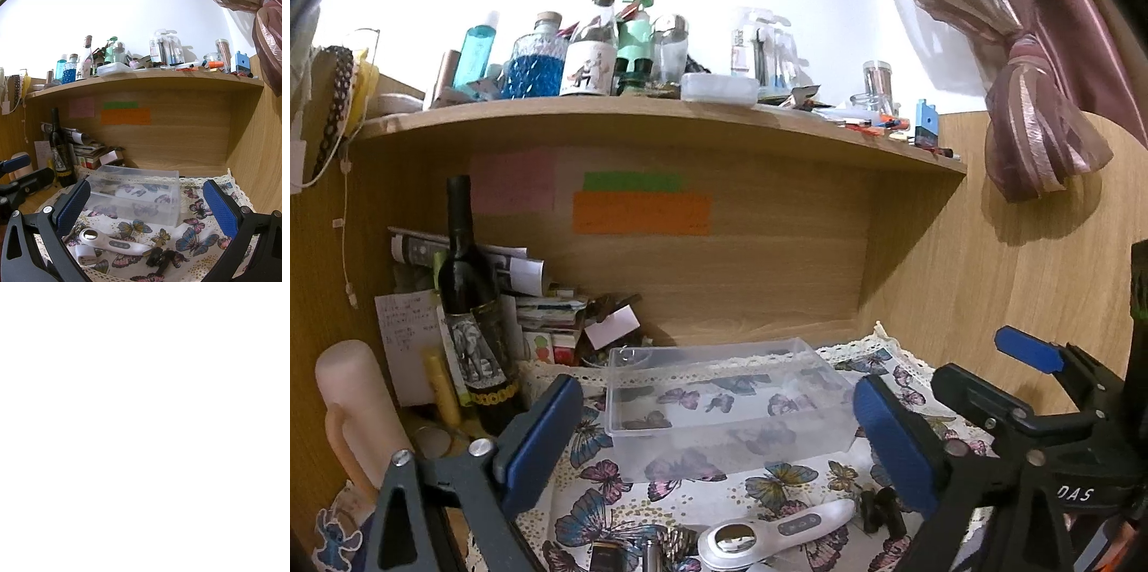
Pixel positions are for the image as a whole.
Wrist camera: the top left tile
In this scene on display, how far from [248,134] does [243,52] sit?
1.023ft

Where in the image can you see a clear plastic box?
(137, 197)

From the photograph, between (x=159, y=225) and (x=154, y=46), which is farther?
(x=154, y=46)

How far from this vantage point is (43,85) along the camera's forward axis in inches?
15.21

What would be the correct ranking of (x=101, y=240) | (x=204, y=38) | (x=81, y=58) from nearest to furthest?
(x=101, y=240) → (x=81, y=58) → (x=204, y=38)

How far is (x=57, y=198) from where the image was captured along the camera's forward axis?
1.155ft

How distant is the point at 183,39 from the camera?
414 mm

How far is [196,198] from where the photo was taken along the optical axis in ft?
1.180

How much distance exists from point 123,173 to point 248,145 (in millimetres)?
419

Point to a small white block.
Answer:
(85, 253)

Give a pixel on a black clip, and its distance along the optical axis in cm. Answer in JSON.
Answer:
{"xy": [161, 258], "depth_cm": 17.8}

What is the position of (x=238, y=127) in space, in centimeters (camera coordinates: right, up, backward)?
(33.2, 4.9, -36.9)

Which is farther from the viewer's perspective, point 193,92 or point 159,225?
point 193,92

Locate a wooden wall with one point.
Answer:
(280, 173)

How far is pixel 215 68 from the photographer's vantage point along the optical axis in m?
0.236

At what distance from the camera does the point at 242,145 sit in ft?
1.109

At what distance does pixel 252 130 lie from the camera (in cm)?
27.9

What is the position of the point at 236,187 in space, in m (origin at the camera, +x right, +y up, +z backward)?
(0.299, -0.146, -0.325)

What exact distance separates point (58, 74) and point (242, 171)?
73.9 centimetres

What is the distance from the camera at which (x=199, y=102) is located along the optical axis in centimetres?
44.9

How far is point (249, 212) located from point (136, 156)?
506mm
